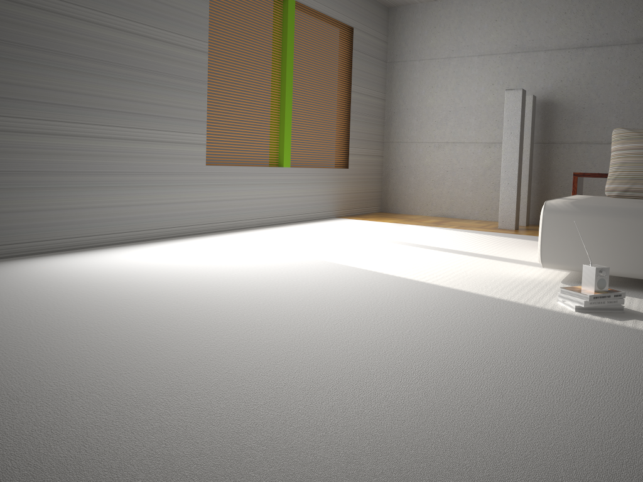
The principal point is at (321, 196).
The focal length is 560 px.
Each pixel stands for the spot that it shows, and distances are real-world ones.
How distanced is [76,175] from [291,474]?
11.5 ft

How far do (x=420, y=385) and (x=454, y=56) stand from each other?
6.88m

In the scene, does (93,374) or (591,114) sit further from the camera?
(591,114)

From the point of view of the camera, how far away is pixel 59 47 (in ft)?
13.2

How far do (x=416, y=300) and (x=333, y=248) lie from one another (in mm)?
1781

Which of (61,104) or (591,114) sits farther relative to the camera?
(591,114)

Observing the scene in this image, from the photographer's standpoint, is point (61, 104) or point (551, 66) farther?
point (551, 66)

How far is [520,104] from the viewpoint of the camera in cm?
659

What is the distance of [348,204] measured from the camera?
7.76m

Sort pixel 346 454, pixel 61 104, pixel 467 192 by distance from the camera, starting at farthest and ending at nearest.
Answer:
pixel 467 192 → pixel 61 104 → pixel 346 454

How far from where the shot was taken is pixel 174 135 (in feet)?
16.4

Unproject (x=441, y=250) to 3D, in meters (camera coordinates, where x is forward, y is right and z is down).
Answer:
(4.85, 1.04, 0.47)

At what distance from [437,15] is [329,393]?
732cm

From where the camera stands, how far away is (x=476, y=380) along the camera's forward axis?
1.88 meters

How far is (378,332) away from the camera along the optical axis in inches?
93.6

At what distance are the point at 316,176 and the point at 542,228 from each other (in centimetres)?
376

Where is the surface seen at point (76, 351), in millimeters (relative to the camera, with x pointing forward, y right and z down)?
(2032, -895, 566)

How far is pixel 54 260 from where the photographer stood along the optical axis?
149 inches

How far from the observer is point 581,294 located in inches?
112

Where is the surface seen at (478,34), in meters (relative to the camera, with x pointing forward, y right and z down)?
(7.77, 2.20, -2.27)

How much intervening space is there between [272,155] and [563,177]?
151 inches

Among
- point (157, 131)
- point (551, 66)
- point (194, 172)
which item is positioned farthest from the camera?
point (551, 66)

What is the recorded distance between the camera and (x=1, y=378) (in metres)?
1.76
